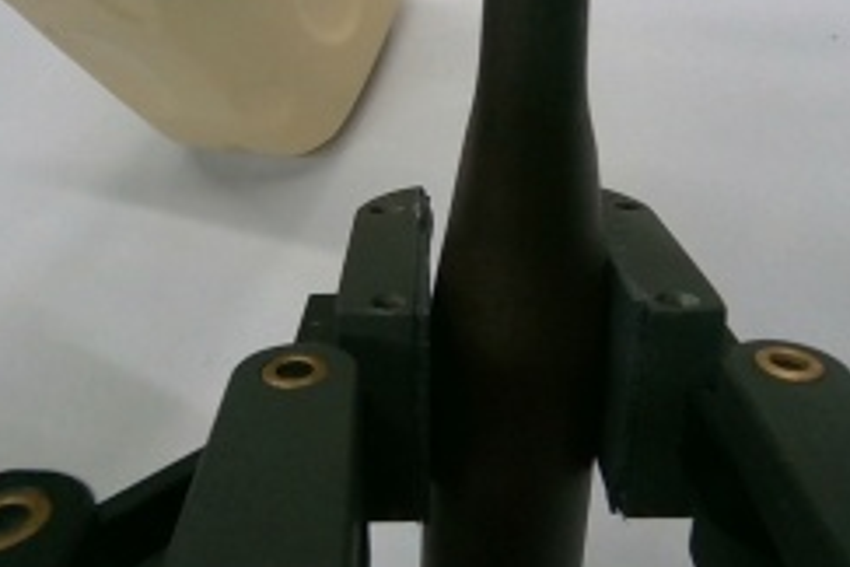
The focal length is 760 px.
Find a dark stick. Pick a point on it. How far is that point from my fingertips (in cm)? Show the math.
Where the fingertips would meet: pixel (503, 313), depth ~ 11.2 cm
Dark stick: pixel (519, 295), depth ~ 8.1 cm
Ahead = object depth - fingertip depth = 8.1 - 11.2 = -3.1 cm
Right of the fingertips ~ -0.1 cm
Down from the fingertips ~ -0.4 cm
Distance = sqrt(ahead**2 + right**2 + down**2) = sqrt((-3.1)**2 + (-0.1)**2 + (-0.4)**2) = 3.1 cm
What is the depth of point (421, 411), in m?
0.08
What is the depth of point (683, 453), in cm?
7.8
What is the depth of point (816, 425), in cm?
6.5
